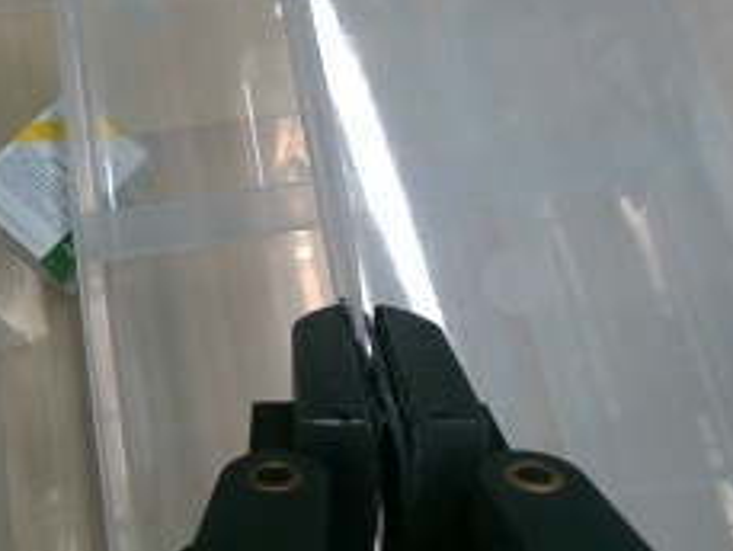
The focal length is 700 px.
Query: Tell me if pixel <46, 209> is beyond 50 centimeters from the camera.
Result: nope
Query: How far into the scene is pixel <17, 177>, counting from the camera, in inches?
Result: It's about 10.4 inches away.
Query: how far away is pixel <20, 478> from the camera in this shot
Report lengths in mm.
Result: Somewhere near 269 millimeters.
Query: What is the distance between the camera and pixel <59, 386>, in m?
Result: Estimated at 0.283 meters.
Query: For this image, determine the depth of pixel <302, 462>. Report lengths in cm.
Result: Roughly 7.2 centimeters from the viewpoint.
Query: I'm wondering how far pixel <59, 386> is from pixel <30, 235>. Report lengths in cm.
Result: Close to 6.8 centimeters.
